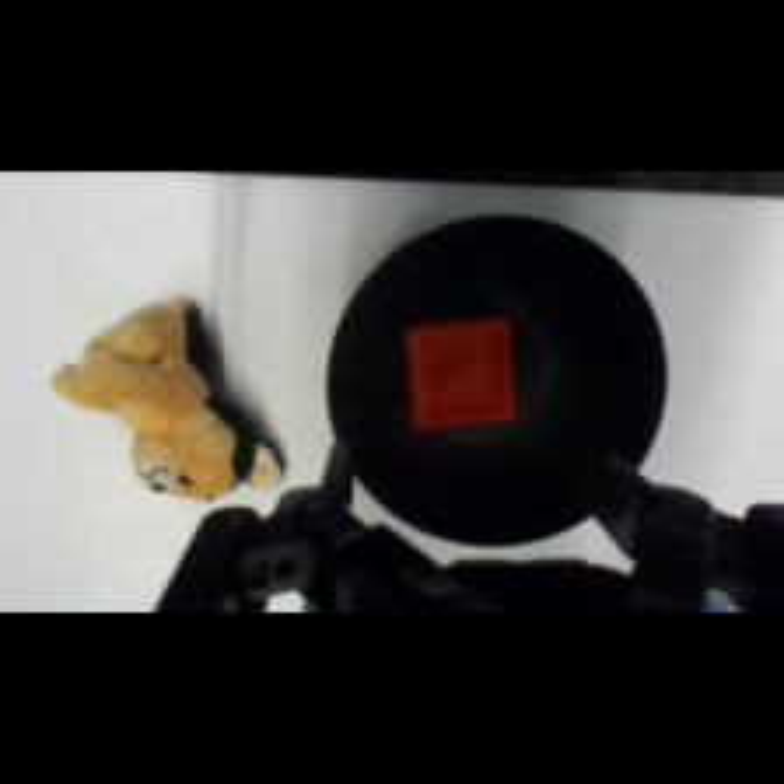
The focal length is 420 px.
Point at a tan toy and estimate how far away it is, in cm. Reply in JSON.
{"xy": [152, 372], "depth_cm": 22.9}
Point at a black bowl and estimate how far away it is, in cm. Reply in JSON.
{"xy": [586, 341], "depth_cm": 25.2}
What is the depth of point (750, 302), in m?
0.27
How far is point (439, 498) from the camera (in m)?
0.25
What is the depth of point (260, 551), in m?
0.10
